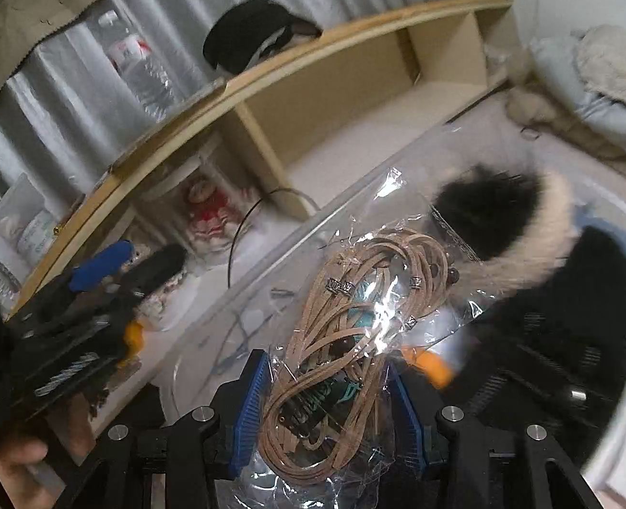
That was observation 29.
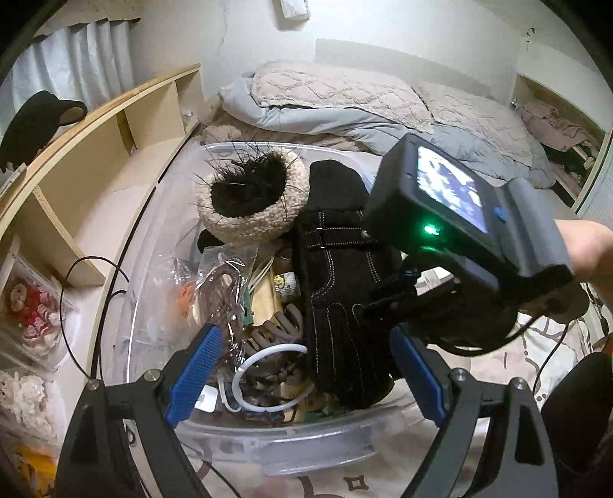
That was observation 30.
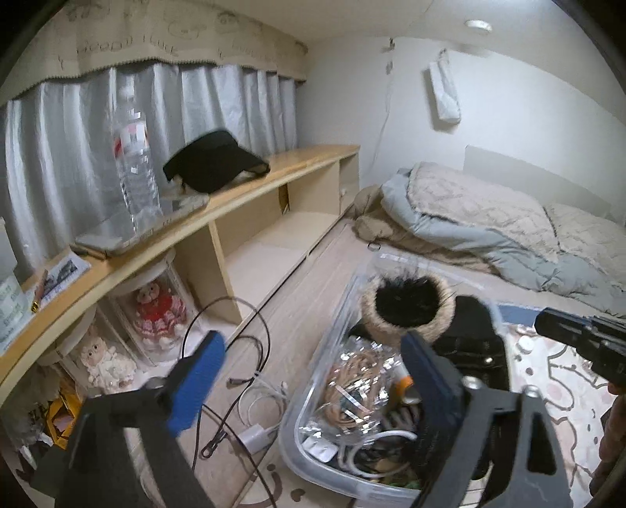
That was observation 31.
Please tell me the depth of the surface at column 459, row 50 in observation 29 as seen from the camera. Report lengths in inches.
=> 23.9
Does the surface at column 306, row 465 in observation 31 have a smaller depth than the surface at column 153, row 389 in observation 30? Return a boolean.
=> False
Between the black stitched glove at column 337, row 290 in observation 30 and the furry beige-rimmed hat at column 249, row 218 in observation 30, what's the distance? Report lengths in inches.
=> 4.6
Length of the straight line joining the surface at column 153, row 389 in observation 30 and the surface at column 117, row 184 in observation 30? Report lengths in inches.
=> 30.5
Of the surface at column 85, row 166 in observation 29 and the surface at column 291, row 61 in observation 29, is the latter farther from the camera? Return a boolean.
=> False
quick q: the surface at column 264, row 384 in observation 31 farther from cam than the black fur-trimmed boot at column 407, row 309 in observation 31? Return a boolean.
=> True
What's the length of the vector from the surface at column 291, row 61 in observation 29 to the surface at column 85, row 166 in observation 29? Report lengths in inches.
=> 19.3
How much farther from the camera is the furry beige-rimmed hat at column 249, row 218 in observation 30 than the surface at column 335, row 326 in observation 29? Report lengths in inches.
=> 4.4
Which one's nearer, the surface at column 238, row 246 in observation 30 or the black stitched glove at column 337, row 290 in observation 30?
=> black stitched glove at column 337, row 290 in observation 30
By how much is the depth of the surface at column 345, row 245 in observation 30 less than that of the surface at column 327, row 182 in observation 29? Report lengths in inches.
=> 14.4
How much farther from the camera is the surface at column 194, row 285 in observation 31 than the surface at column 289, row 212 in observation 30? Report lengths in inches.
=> 9.9
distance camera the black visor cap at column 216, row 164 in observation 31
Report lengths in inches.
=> 16.1
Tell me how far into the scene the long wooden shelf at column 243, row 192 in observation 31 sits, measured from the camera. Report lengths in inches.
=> 17.6
